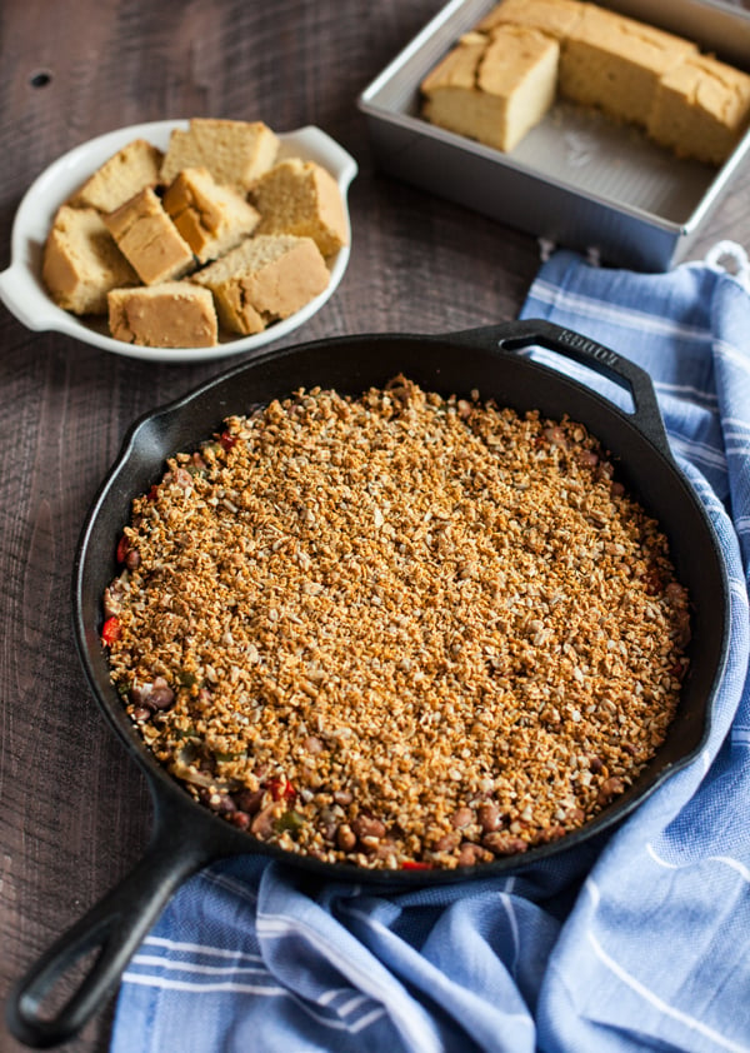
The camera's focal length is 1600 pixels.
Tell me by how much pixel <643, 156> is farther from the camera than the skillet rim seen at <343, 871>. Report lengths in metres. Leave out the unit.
0.330

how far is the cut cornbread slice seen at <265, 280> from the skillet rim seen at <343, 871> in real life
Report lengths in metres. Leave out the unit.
0.354

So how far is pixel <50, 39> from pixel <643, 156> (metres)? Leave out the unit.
0.422

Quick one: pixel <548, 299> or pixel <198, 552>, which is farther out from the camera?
pixel <548, 299>

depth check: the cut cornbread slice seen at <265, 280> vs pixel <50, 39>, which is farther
pixel <50, 39>

